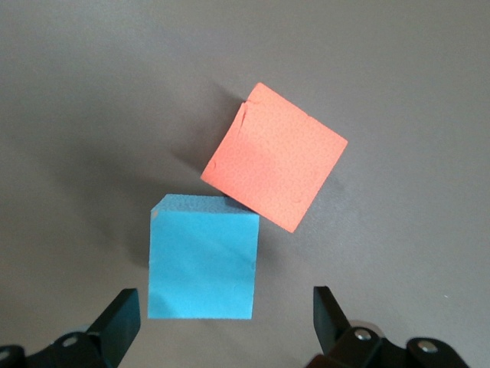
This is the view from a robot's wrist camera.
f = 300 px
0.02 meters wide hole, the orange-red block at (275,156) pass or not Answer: no
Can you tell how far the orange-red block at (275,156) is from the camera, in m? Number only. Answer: 0.158
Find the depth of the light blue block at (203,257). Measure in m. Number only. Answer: 0.162
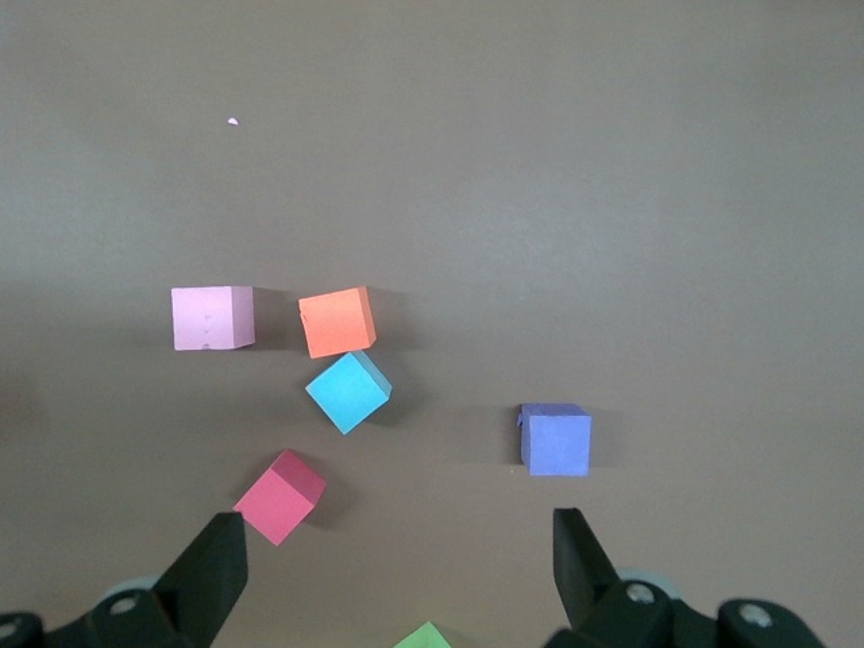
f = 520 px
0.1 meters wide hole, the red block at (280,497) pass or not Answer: yes
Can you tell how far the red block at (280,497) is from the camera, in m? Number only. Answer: 0.525
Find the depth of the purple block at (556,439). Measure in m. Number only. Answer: 0.513
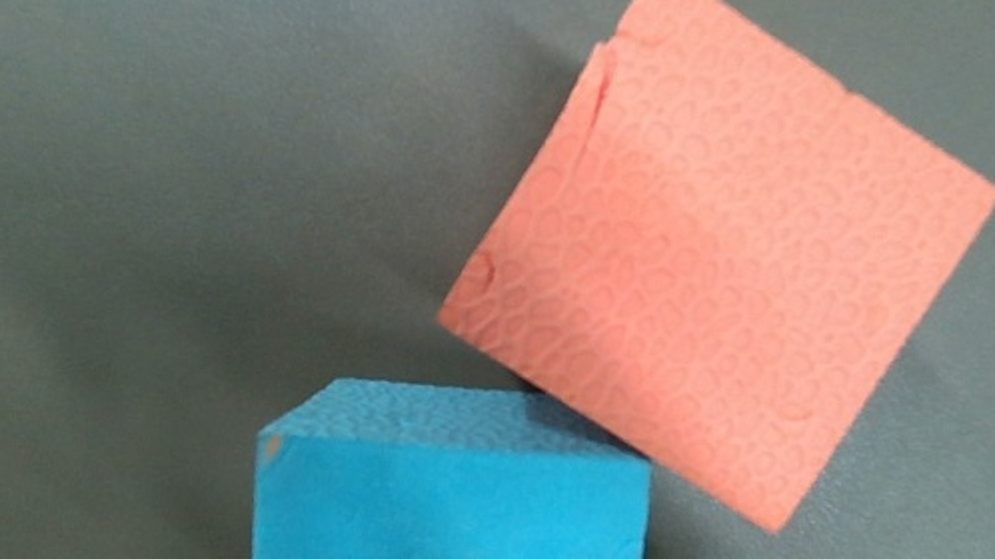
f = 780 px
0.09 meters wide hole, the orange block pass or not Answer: yes
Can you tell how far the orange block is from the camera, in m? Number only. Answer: 0.109
